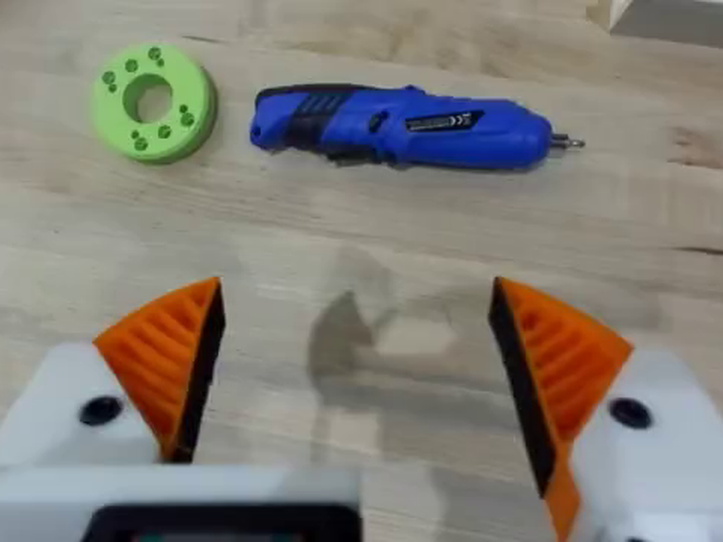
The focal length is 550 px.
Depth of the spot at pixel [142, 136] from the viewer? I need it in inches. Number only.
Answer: 15.6
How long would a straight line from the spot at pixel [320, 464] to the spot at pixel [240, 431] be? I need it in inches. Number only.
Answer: 2.4
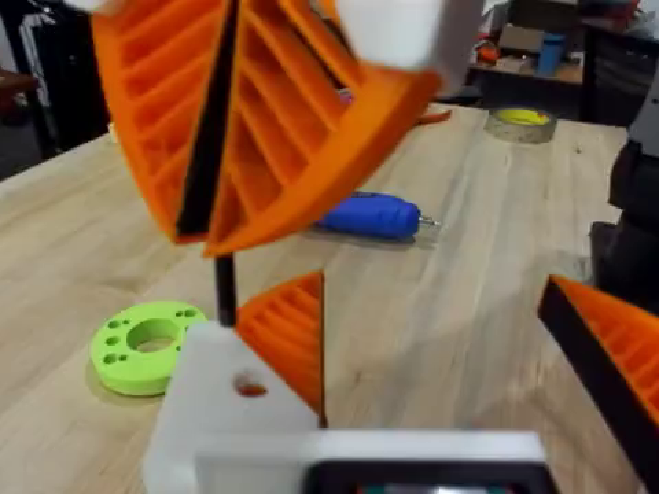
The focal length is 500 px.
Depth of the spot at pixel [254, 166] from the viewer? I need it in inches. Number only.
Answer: 5.0
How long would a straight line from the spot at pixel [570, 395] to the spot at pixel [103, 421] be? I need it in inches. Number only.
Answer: 12.9
